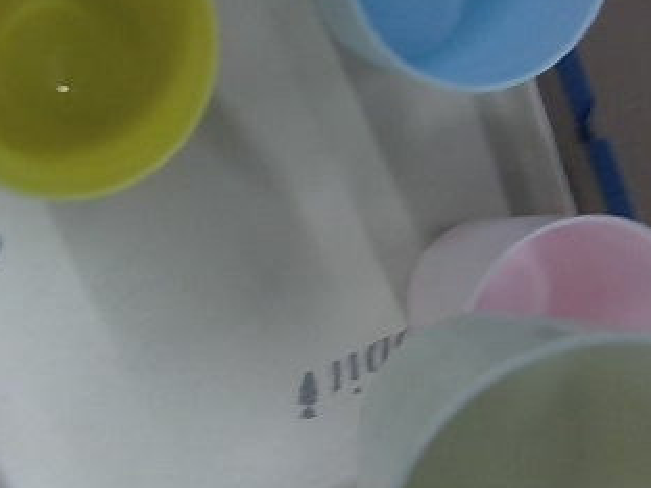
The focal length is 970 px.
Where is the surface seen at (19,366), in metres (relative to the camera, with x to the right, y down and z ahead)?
(-0.104, 0.042, 0.328)

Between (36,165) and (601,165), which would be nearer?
(36,165)

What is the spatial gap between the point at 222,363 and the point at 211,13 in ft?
0.470

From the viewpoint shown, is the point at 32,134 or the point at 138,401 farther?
the point at 138,401

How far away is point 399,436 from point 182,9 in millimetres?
147

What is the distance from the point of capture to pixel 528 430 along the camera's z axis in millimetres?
212

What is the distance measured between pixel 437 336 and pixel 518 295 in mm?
152

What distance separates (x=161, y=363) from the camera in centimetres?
33.9

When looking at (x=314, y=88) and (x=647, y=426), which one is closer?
(x=647, y=426)

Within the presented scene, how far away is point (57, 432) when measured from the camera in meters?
0.335

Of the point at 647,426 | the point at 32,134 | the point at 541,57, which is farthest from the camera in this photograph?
the point at 32,134

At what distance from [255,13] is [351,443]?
0.158 m

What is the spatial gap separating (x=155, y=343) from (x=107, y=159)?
82 mm

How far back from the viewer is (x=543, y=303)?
0.352 meters

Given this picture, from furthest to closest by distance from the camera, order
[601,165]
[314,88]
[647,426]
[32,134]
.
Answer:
1. [601,165]
2. [314,88]
3. [32,134]
4. [647,426]

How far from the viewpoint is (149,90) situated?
0.991ft

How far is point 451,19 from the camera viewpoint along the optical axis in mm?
337

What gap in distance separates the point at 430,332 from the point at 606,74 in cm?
18.9

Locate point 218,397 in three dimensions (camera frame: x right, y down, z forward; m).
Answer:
(-0.038, 0.054, 0.344)

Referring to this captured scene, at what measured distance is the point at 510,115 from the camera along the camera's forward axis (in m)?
0.352

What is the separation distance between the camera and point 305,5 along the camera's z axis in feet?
1.083

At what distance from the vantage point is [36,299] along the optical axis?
1.071ft

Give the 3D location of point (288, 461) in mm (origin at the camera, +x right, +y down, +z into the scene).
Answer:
(-13, 79, 353)
